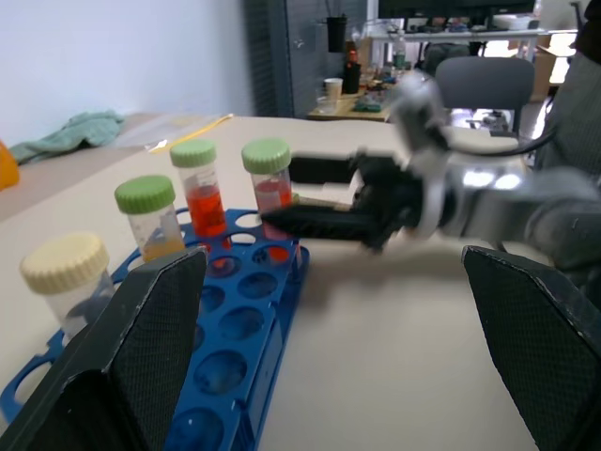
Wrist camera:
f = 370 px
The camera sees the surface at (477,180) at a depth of 27.8 cm.
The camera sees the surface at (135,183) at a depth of 23.0 cm.
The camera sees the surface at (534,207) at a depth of 27.1 cm.
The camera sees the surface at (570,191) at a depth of 26.6 cm.
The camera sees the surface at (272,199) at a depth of 27.9 cm.
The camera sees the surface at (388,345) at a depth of 25.9 cm.
